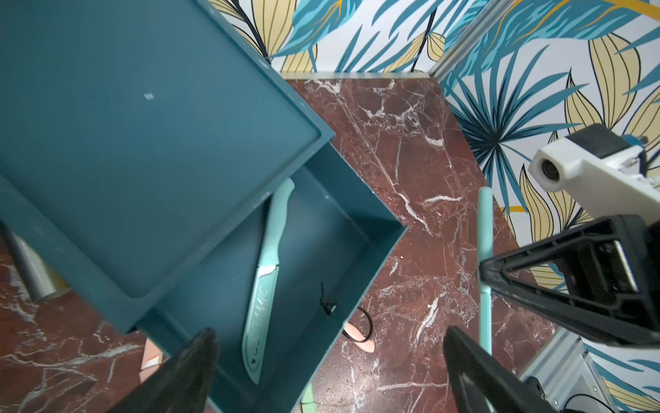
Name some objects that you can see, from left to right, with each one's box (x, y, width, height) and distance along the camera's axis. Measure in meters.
1. dark teal box lid: [0, 0, 334, 331], 0.145 m
2. dark teal box: [138, 144, 269, 269], 0.251 m
3. mint green knife: [242, 179, 53, 205], 0.193 m

